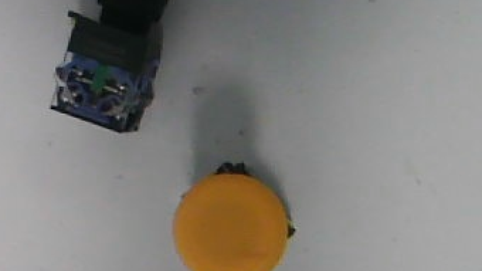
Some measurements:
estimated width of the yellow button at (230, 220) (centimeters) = 3.8
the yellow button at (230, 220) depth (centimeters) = 23.2
